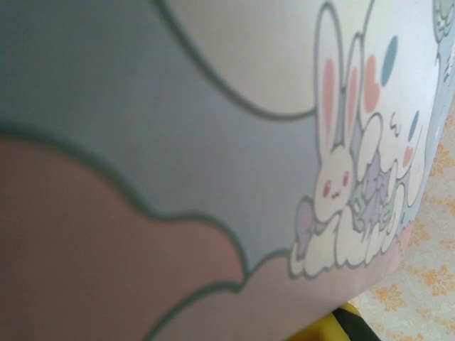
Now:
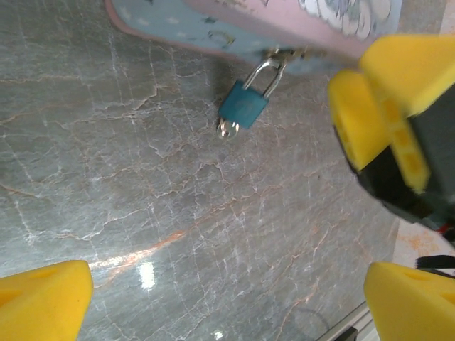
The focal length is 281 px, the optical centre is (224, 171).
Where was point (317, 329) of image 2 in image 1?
out of view
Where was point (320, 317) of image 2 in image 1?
out of view
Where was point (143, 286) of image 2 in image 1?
out of view
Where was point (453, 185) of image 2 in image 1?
out of view
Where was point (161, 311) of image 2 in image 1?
out of view
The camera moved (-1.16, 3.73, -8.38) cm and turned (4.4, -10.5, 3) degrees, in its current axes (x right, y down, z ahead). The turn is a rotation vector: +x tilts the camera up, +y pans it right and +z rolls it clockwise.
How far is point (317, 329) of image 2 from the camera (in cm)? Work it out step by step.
Match in image 1: out of view, so can't triangulate
Estimated depth ≈ 37.7 cm
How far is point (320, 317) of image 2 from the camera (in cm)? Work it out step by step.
Match in image 1: out of view, so can't triangulate
Estimated depth ≈ 37.7 cm
